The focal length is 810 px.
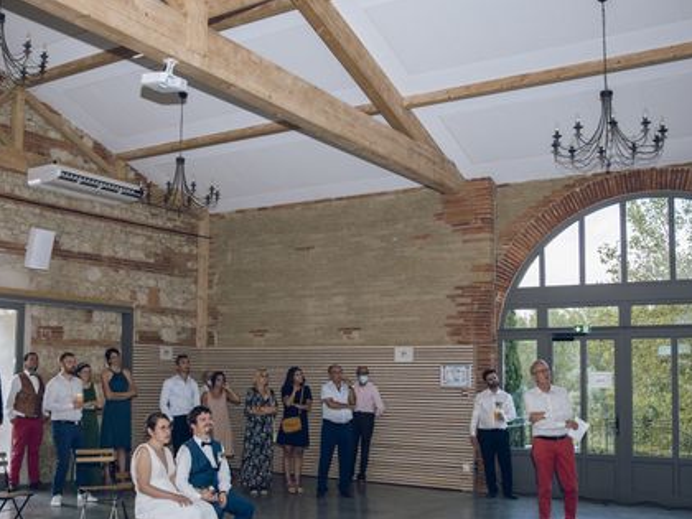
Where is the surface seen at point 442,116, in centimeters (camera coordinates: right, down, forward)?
(113, -169, 989)

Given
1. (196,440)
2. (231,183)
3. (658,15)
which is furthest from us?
(231,183)

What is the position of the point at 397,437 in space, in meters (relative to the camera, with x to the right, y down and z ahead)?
(0.71, 2.43, 11.07)

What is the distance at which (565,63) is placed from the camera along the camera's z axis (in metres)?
8.73

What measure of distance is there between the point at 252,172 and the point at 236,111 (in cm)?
148

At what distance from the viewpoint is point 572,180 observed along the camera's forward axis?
1043cm

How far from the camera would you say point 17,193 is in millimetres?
10166

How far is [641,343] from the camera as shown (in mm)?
9908

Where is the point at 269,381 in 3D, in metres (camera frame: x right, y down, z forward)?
(-1.17, 1.87, 12.34)

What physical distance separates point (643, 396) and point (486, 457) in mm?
1965

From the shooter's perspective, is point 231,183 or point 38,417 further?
point 231,183

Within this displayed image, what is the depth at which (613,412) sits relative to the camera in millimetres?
9965

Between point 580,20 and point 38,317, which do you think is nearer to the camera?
point 580,20

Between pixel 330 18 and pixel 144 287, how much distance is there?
17.8 feet

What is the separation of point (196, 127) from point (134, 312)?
286 centimetres

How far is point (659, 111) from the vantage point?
363 inches

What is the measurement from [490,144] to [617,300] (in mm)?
2432

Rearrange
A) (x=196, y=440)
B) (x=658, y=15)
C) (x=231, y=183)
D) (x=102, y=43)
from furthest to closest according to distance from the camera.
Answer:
(x=231, y=183) > (x=102, y=43) > (x=658, y=15) > (x=196, y=440)

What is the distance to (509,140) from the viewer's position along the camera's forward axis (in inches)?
399

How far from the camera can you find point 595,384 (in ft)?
33.1

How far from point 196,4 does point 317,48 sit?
2.87 meters

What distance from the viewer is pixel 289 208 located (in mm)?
12556

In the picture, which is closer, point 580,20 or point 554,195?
point 580,20
